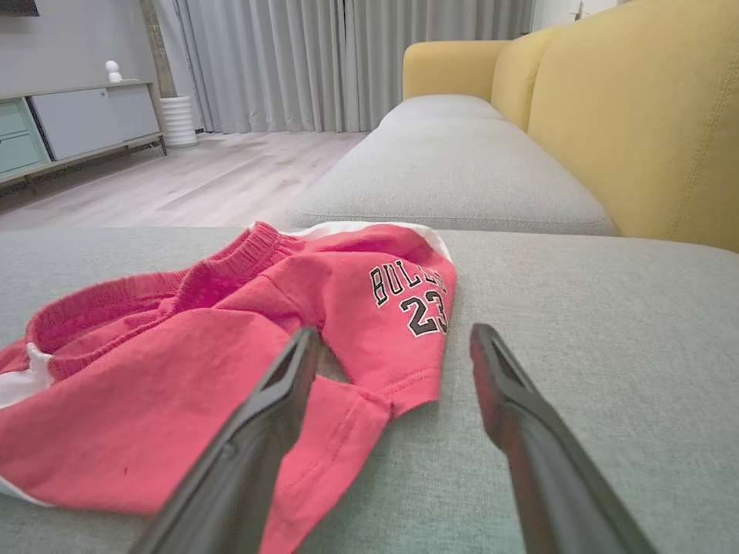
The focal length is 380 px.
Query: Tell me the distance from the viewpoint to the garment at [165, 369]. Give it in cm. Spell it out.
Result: Nineteen centimetres
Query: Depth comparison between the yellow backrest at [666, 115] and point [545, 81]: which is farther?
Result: Point [545, 81]
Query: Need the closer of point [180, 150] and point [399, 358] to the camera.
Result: Point [399, 358]
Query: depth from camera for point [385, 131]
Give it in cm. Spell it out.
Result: One hundred twenty-two centimetres
